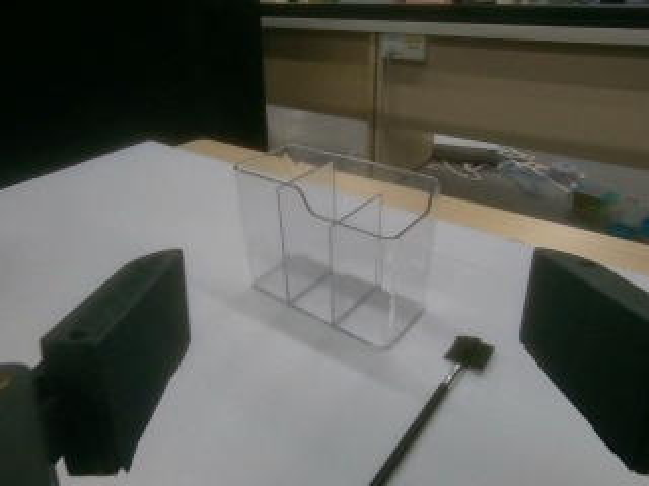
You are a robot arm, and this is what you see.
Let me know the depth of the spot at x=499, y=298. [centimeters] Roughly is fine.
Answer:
roughly 33 cm
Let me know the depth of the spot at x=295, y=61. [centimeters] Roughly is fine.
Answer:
roughly 201 cm
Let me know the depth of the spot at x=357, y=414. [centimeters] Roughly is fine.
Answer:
roughly 25 cm
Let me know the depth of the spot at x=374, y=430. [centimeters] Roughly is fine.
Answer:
roughly 24 cm
